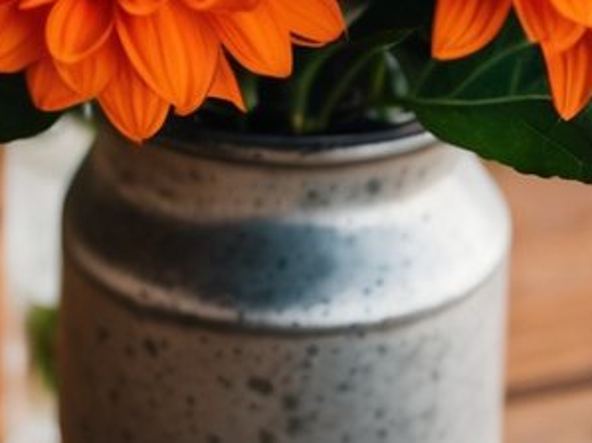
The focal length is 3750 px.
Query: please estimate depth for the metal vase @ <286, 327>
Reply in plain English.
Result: 815 mm or so.
